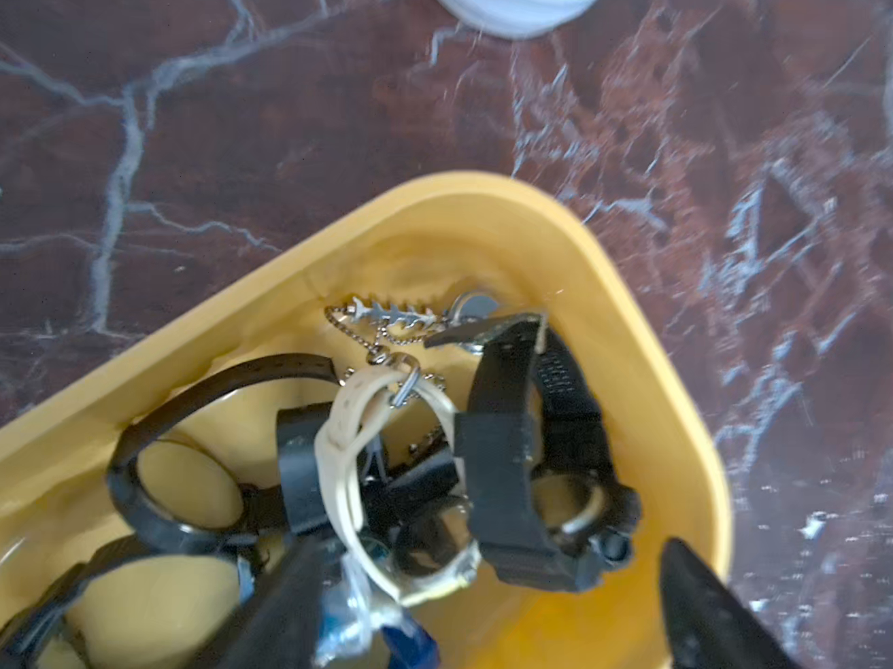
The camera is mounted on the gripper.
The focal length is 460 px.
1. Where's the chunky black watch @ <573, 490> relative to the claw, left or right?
right
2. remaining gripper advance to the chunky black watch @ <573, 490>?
5.9 cm
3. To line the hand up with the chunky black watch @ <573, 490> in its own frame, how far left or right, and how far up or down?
2.9 cm right, then 4.5 cm down
